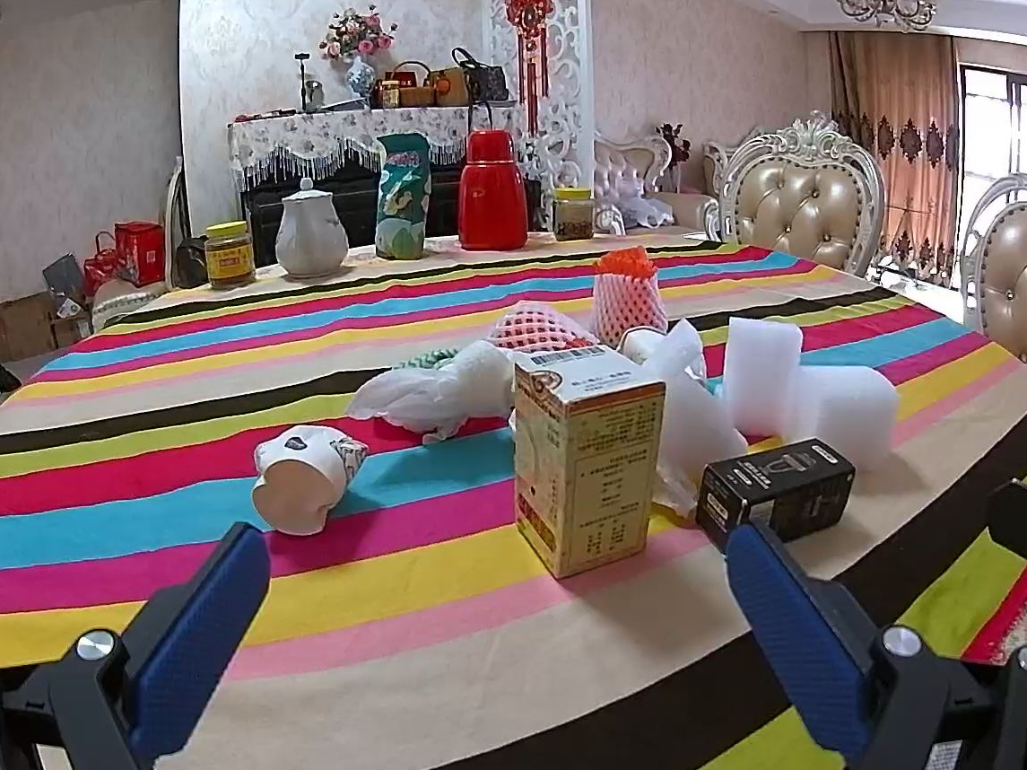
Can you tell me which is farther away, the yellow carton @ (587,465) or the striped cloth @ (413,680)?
yellow carton
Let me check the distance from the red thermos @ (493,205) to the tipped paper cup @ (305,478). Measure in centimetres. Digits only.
84.8
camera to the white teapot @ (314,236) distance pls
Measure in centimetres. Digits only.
85.6
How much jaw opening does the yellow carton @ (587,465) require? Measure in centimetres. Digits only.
6.9
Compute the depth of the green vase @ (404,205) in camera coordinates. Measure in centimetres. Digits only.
97.5
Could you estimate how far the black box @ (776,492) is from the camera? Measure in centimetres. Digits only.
24.7
